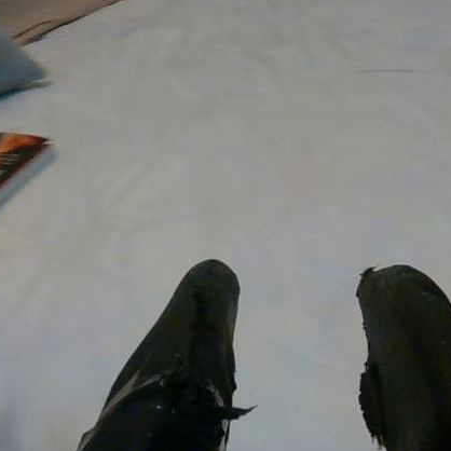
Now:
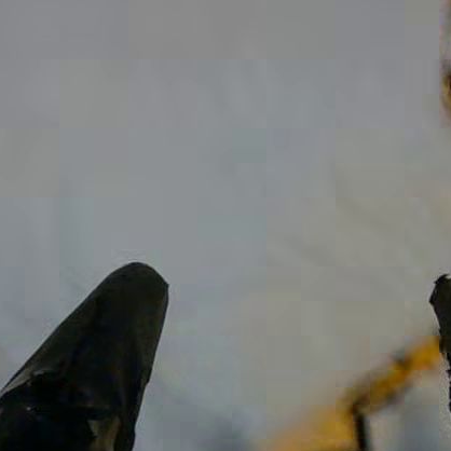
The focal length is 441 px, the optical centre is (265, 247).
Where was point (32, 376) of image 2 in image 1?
on the gripper
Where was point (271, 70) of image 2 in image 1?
[353, 227]
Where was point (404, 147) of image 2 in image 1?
out of view
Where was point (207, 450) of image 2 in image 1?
out of view
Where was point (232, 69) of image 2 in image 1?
[318, 228]
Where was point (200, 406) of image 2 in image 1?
out of view
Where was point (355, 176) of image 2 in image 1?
out of view
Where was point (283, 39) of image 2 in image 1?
[358, 196]
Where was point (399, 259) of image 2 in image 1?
out of view
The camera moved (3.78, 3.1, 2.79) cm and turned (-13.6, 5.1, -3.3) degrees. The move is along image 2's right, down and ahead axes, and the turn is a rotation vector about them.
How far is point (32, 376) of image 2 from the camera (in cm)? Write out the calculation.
Match in image 1: it moves with the camera, so can't triangulate
Depth by eye ≈ 6.2 cm
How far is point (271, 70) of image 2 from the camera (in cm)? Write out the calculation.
Match in image 1: (353, 227)
Lens distortion: small
Without the rotation = (353, 227) rotated by (13.6, -5.1, 3.3) degrees = (319, 124)
Shift in y = 124 - 70 = 54 px
Pixels from centre = 124 - 247 = -123 px
Depth = (focal length × move down - pixels from centre × move ahead) / shift = (441 × 3.1 - (-123) × 2.79) / 54 = (1367.1 - (-343.17)) / 54 = 1710.27 / 54 = 31.7 cm
